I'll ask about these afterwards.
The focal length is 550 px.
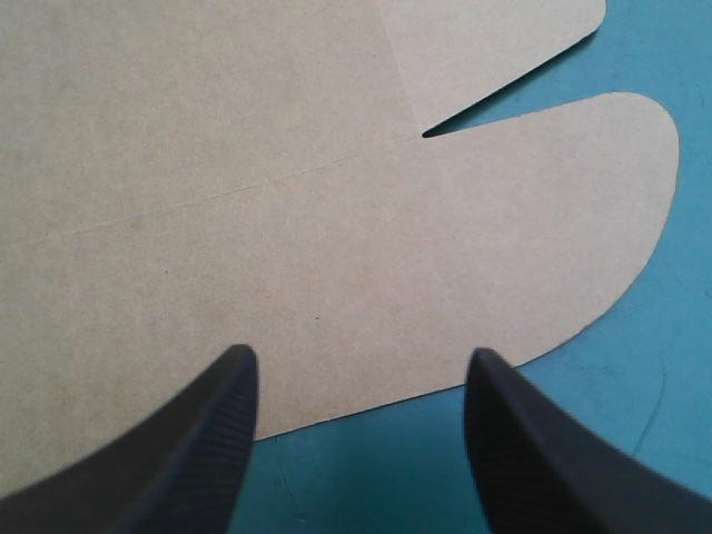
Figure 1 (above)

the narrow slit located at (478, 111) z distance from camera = 0.238 meters
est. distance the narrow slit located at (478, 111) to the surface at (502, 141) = 0.018 meters
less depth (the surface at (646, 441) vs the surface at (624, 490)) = the surface at (624, 490)
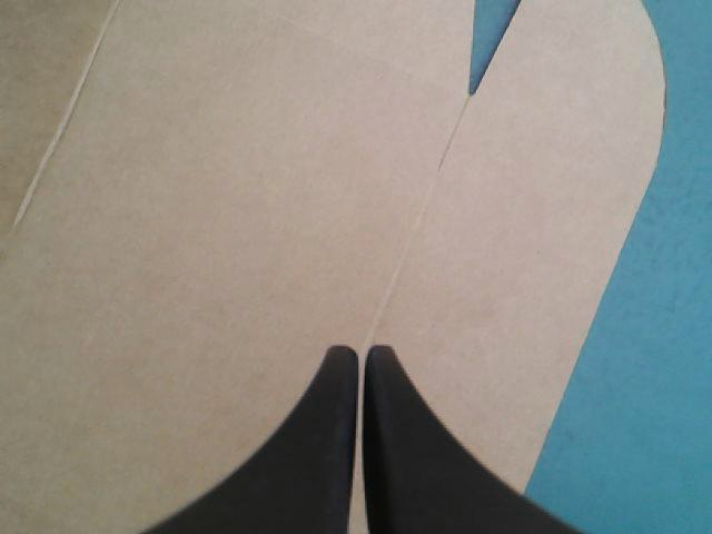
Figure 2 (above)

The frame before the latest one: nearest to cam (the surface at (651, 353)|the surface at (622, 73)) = the surface at (651, 353)
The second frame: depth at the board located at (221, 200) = 0.281 meters
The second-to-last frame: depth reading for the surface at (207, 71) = 0.254 meters
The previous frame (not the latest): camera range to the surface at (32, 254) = 0.232 meters
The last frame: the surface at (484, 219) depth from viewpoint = 0.281 meters
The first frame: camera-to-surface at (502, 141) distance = 0.230 meters
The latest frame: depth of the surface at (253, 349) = 0.276 meters
